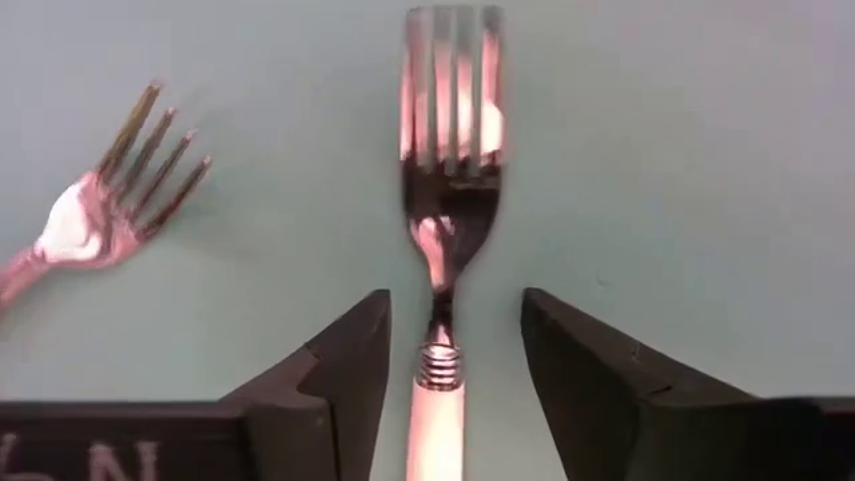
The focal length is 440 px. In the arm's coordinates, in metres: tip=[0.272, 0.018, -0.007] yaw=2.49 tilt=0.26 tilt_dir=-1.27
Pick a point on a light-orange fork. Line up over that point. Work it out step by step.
Light-orange fork: pixel (108, 201)
Going straight down, the gripper lands at: (470, 300)
Gap right in the picture ≈ -0.104 m
Gap up in the picture ≈ 0.025 m
Picture right, in the arm's axes = (cos(yaw), sin(yaw)) = (cos(2.49), sin(2.49)) = (-0.795, 0.606)
Picture up, in the arm's axes = (-sin(yaw), cos(yaw)) = (-0.606, -0.795)
Move = gap right × picture right + gap up × picture up = -0.104 × (-0.795, 0.606) + 0.025 × (-0.606, -0.795) = (0.068, -0.083) m
New position = tip + move = (0.272, 0.018) + (0.068, -0.083) = (0.340, -0.065) m
Length of the move = √(0.068² + (-0.083)²) = 0.107 m
Lined up to begin with (within 0.02 m)? 0.107 ≥ 0.02, so no
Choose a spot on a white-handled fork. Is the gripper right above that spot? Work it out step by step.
White-handled fork: pixel (452, 201)
Going straight down, the gripper lands at: (470, 300)
Gap right in the picture ≈ -0.003 m
Gap up in the picture ≈ 0.028 m
Picture right, in the arm's axes = (cos(yaw), sin(yaw)) = (cos(2.49), sin(2.49)) = (-0.795, 0.606)
Picture up, in the arm's axes = (-sin(yaw), cos(yaw)) = (-0.606, -0.795)
Move = gap right × picture right + gap up × picture up = -0.003 × (-0.795, 0.606) + 0.028 × (-0.606, -0.795) = (-0.015, -0.024) m
New position = tip + move = (0.272, 0.018) + (-0.015, -0.024) = (0.257, -0.006) m
Length of the move = √((-0.015)² + (-0.024)²) = 0.028 m
Lined up (within 0.02 m)? 0.028 ≥ 0.02, so no
